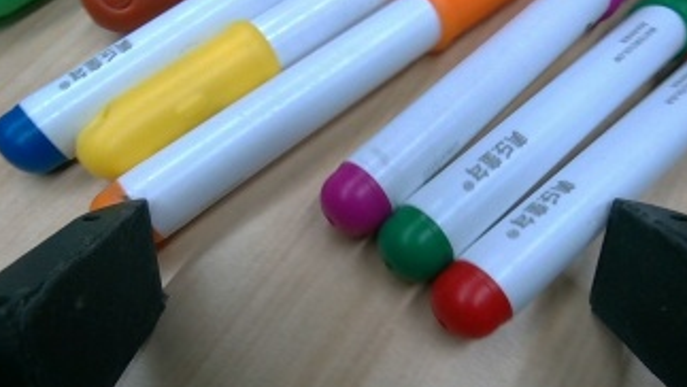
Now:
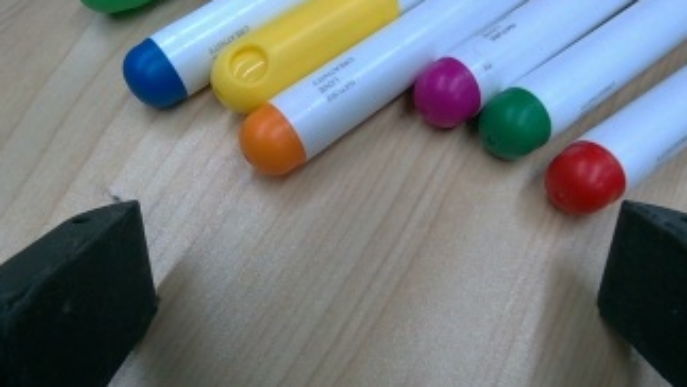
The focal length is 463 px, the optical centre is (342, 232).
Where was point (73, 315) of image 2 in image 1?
on the gripper
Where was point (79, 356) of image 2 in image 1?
on the gripper
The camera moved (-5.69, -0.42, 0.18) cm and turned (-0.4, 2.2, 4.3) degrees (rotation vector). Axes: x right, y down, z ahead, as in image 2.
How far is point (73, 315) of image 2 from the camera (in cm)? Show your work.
In image 1: it moves with the camera, so can't triangulate
Depth ≈ 5.9 cm
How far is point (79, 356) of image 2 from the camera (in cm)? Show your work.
In image 1: it moves with the camera, so can't triangulate
Depth ≈ 6.0 cm
